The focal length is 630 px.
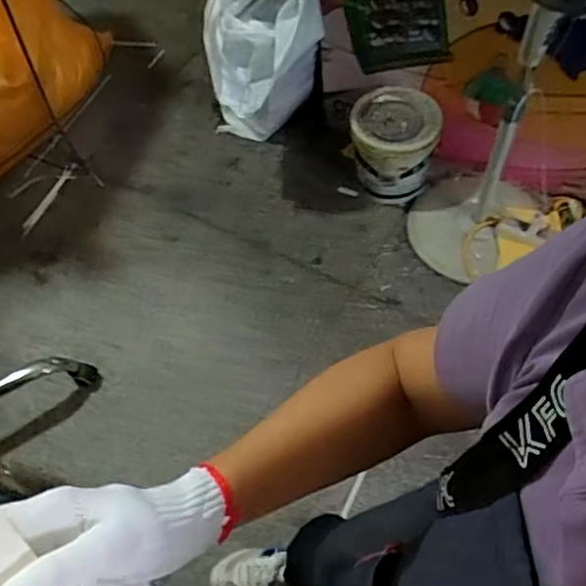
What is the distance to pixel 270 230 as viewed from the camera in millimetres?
1775

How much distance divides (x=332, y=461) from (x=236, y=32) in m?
1.443

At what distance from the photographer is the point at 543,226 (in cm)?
165.4

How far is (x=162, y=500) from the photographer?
0.378 m

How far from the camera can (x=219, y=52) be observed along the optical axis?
5.426 feet

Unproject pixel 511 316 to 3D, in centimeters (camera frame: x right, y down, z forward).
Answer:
(11.3, 1.2, 32.4)

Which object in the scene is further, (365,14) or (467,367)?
(365,14)

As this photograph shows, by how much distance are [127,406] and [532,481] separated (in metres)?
1.387

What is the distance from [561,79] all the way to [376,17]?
0.521m

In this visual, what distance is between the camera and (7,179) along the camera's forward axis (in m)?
1.901

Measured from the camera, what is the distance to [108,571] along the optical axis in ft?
1.126

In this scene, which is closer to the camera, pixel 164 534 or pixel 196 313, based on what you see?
pixel 164 534

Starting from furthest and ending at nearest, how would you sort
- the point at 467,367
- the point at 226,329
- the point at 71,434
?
the point at 226,329, the point at 71,434, the point at 467,367

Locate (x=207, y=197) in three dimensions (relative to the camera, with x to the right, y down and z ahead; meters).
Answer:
(-0.251, -0.279, 1.872)

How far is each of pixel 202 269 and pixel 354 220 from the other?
45.0cm

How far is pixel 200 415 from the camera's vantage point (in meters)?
1.545

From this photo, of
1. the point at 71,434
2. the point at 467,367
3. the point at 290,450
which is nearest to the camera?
the point at 467,367

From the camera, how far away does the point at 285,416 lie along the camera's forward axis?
0.429 m

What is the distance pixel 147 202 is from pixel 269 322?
59.3cm

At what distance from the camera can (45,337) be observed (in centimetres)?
164.6

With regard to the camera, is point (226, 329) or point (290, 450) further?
point (226, 329)

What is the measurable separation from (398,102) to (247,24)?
43.9 cm

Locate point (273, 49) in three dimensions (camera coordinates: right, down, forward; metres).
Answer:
(-0.047, -0.608, 1.601)
